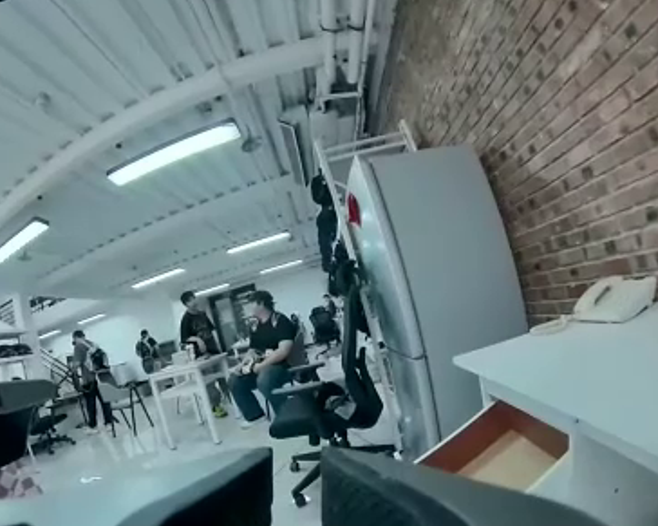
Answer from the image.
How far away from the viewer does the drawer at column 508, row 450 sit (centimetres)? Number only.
50.0
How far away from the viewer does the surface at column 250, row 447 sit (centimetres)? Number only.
177.2
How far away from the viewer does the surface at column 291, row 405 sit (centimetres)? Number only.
135.5
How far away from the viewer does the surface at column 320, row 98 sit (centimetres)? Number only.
207.1
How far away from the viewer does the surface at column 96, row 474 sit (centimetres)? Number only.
141.5
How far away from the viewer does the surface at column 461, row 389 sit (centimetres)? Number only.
95.0
